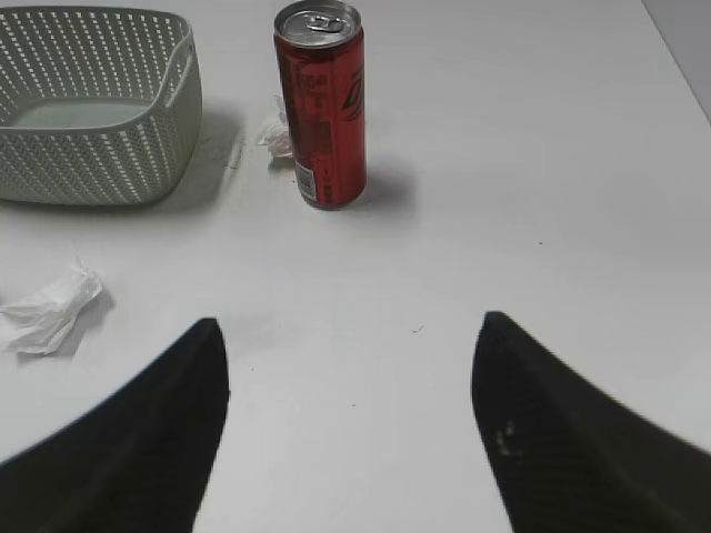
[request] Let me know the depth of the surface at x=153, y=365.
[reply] About 9.6 cm.
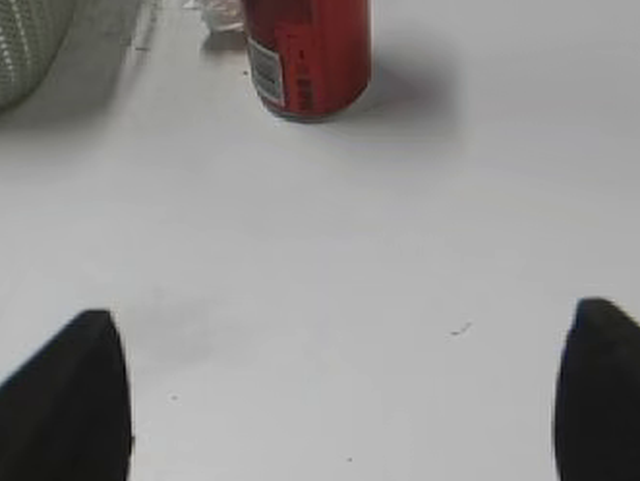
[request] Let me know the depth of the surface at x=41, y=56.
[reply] About 43.4 cm.
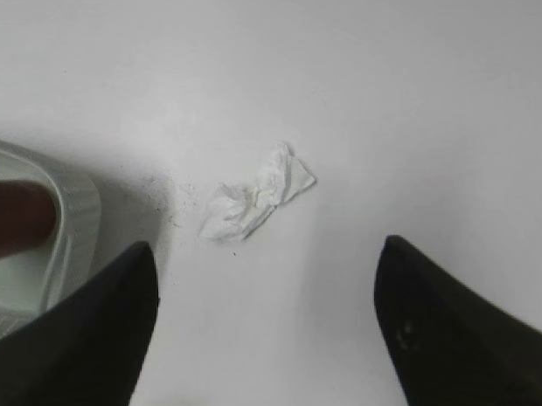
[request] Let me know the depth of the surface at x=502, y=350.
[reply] About 7.0 cm.
